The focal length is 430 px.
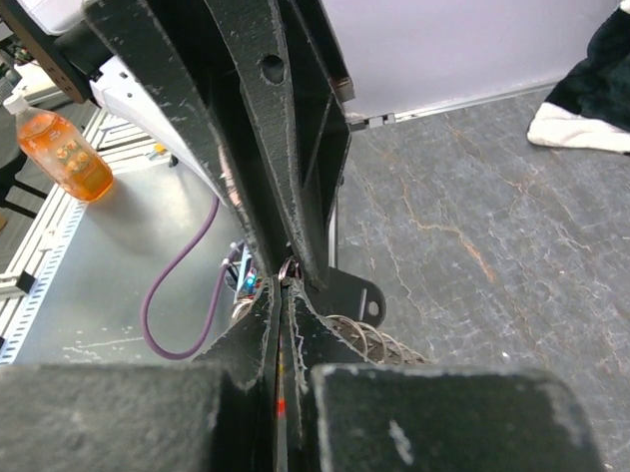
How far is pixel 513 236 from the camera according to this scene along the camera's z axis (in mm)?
482

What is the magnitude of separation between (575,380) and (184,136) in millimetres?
389

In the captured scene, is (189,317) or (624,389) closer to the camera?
(624,389)

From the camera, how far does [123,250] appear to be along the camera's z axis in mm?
652

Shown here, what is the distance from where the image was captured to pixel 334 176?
187 millimetres

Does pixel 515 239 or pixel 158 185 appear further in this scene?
pixel 158 185

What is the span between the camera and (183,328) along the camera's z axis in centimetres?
52.9

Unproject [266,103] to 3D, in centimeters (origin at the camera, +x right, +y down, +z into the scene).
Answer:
(-1.6, -4.3, 13.9)

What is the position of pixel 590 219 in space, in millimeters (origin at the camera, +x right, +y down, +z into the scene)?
(288, -18, 470)

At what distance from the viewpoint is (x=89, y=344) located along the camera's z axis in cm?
55.5

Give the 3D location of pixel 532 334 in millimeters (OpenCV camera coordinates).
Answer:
(202, 92, 415)

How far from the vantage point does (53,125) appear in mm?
659

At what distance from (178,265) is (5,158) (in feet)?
4.214

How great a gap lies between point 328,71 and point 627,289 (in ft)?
1.278

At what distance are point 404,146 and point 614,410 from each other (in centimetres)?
38.8

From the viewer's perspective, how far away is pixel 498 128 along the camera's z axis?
586 mm

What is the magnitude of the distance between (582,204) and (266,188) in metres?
0.449

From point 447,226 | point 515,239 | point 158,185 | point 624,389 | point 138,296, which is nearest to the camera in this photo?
point 624,389

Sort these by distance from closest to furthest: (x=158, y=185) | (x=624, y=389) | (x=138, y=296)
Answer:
(x=624, y=389), (x=138, y=296), (x=158, y=185)

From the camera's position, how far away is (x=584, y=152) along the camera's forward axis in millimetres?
523

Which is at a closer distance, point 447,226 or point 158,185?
point 447,226

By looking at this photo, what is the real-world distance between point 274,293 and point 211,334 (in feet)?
1.365

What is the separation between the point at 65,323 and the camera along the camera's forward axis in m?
0.593
